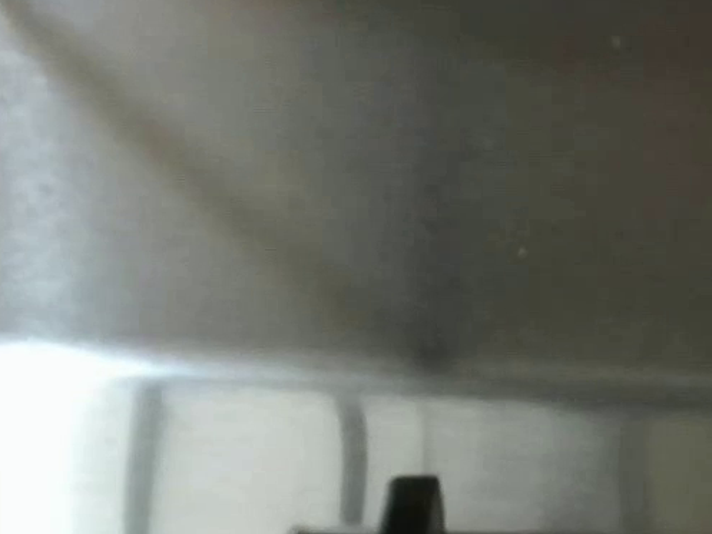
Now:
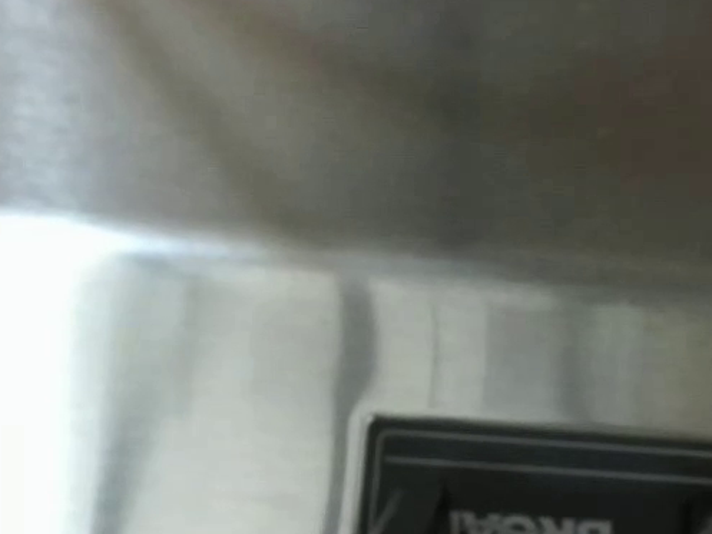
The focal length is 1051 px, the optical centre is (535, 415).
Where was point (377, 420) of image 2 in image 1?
out of view
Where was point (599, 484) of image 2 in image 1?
out of view
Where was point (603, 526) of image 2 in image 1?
out of view
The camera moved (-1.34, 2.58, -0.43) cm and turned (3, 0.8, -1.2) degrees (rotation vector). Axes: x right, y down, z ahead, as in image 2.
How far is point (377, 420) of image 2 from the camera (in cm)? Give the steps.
Same point in image 1: out of view, so can't triangulate
Depth ≈ 16.5 cm
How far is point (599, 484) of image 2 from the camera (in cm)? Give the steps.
Same point in image 1: out of view, so can't triangulate
Depth ≈ 16.5 cm
